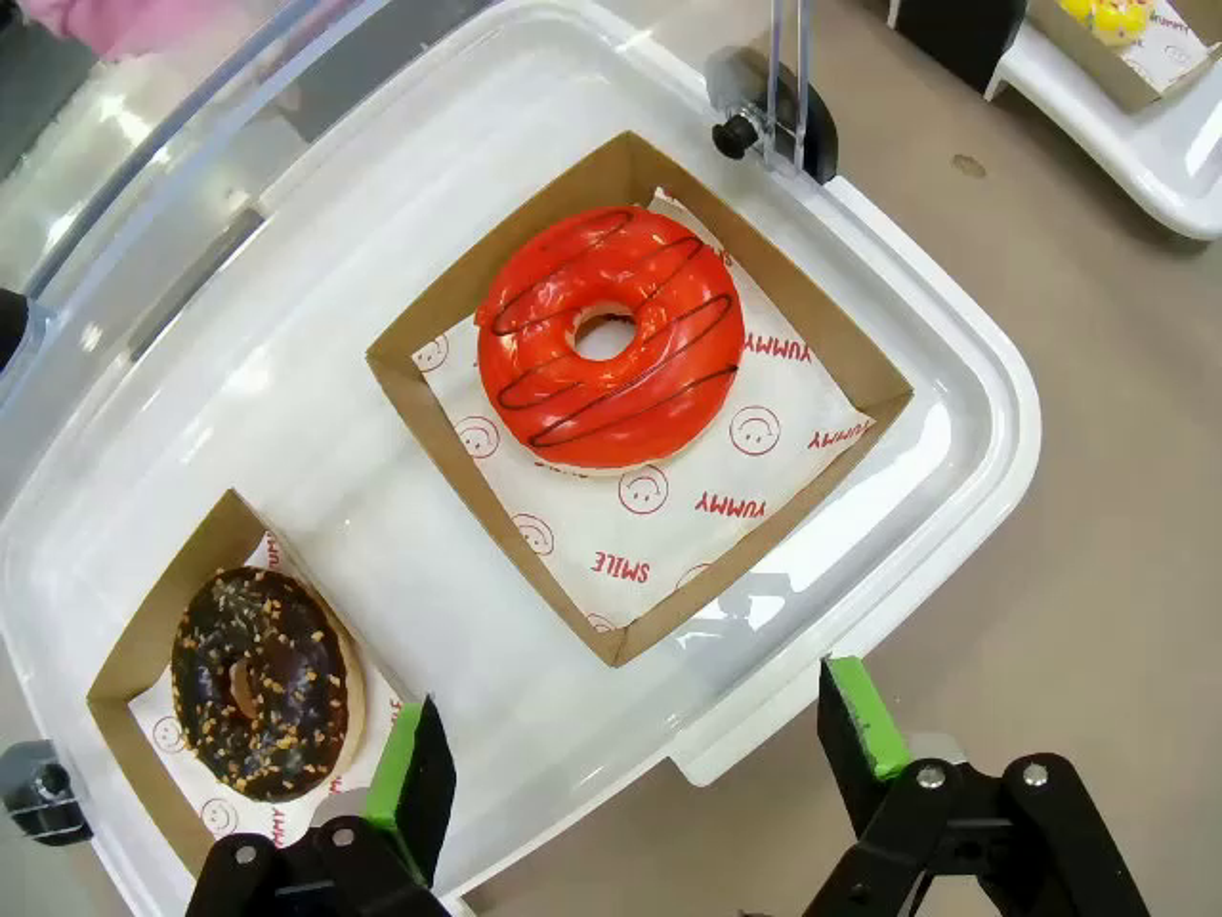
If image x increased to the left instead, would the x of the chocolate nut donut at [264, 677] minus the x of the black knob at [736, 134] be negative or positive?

positive

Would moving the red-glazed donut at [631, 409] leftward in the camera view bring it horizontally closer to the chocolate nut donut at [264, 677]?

yes

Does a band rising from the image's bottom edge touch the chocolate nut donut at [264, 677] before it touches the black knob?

yes

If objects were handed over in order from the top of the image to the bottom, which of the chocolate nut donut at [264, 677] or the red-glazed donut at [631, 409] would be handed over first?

the red-glazed donut

